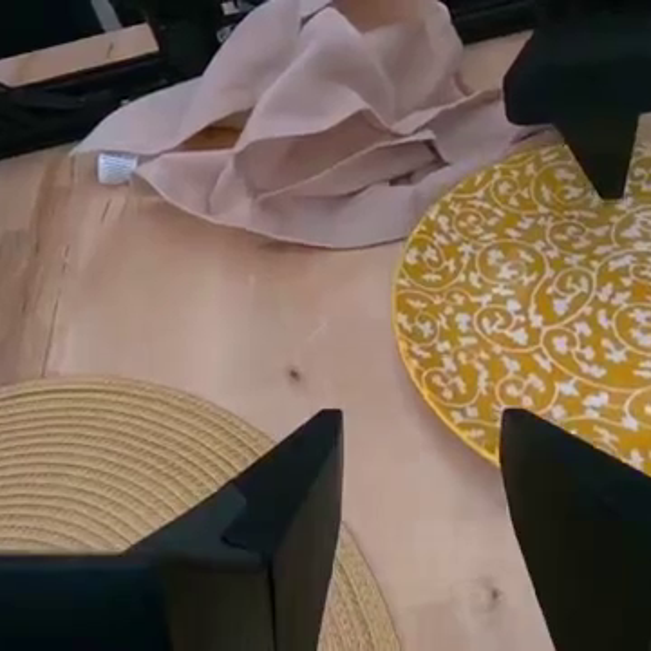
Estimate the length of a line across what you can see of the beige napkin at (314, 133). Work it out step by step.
Actual size: about 20.9 cm
Edges: (201, 216), (455, 31)
Apparent size = sqrt((455 - 201)^2 + (216 - 31)^2) = 314 px
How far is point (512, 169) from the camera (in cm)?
32.4
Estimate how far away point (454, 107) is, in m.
0.367
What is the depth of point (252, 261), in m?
0.346
